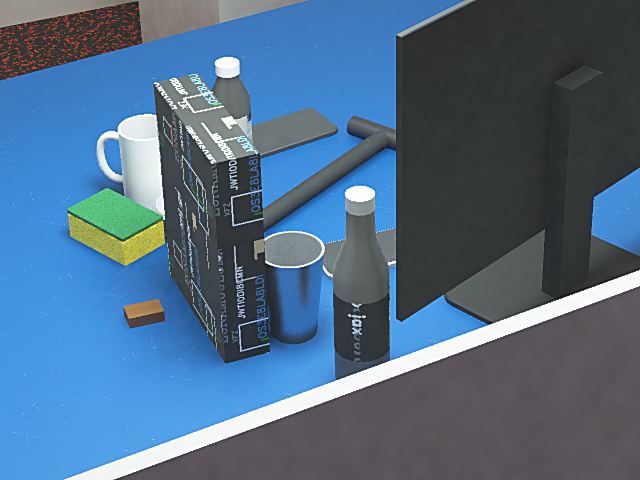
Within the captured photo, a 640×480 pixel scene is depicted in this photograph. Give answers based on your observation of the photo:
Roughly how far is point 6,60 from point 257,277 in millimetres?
2804

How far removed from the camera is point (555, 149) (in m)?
1.90

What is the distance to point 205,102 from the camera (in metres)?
1.89

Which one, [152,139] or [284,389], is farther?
[152,139]

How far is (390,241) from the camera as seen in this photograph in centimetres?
210.7

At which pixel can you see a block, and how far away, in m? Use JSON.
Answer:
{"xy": [144, 313], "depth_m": 1.983}

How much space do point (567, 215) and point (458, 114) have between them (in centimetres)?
24.6

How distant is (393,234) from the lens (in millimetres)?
2120

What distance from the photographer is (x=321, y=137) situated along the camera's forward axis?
2.33m

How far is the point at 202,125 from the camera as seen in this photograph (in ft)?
6.07

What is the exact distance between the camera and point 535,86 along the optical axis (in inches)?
72.50

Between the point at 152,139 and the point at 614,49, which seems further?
the point at 152,139

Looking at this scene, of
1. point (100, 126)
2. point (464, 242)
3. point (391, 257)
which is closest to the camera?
point (464, 242)

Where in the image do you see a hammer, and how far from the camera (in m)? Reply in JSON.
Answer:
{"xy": [334, 170], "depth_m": 2.223}

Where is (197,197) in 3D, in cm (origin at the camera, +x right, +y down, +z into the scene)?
(-13.1, -4.6, 186.9)

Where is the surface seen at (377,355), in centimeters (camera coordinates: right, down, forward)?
(6.1, 12.3, 185.4)

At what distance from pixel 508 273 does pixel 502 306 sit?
0.07 meters

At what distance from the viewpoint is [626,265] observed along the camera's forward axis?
204.8 centimetres

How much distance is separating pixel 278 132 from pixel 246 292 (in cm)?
49.8
